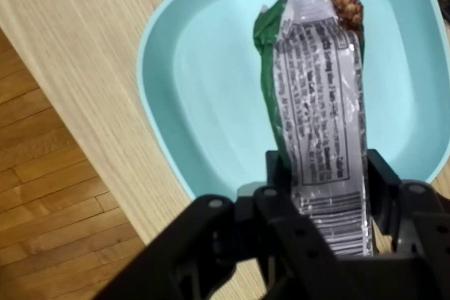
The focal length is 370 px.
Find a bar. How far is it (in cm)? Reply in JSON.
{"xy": [320, 103], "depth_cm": 13.6}
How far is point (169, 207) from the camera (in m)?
0.295
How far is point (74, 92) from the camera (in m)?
0.263
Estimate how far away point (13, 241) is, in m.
1.205
